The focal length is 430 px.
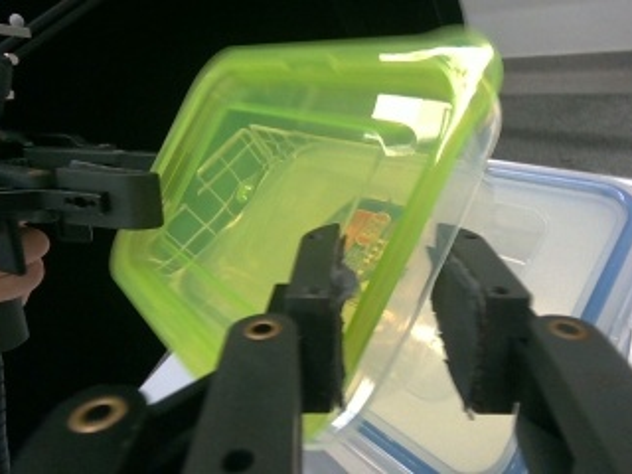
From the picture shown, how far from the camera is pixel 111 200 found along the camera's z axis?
175 mm

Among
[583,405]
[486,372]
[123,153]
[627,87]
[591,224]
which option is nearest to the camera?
[583,405]

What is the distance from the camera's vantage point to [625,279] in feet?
0.420

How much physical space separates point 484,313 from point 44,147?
238 mm

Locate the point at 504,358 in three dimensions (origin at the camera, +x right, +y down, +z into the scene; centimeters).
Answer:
(3.4, 2.2, 7.5)

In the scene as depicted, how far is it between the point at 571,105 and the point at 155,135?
139.3cm

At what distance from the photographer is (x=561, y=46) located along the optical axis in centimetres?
152.6

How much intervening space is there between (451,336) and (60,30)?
1108 mm

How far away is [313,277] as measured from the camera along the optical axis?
0.275ft

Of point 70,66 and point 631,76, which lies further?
point 631,76

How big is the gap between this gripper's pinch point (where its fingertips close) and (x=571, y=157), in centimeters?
151.2

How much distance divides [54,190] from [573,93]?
5.802 ft

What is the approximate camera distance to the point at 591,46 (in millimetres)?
1457

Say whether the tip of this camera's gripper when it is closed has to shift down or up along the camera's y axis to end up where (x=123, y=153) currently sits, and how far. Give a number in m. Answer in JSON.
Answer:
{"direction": "up", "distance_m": 0.048}

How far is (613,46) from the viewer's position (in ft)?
4.630

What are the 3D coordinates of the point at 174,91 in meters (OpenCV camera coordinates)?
(-0.357, -0.371, 1.128)

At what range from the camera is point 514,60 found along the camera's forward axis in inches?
66.83

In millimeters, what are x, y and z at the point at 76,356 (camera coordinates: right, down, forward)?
(-621, 312, 1170)

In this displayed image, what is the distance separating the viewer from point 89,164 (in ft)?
0.665

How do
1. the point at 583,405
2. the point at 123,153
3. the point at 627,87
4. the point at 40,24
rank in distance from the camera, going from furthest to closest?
the point at 627,87 → the point at 40,24 → the point at 123,153 → the point at 583,405

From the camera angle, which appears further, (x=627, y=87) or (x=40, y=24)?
(x=627, y=87)

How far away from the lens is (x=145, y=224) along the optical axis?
0.586 ft

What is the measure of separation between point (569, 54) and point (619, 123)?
1.262ft

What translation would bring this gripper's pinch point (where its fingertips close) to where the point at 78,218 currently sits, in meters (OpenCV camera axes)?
(-0.113, -0.014, 0.069)

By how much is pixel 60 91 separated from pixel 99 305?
0.521m

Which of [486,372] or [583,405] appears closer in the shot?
[583,405]

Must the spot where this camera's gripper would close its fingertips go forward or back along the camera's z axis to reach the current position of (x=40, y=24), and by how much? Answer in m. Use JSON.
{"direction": "forward", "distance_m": 0.780}
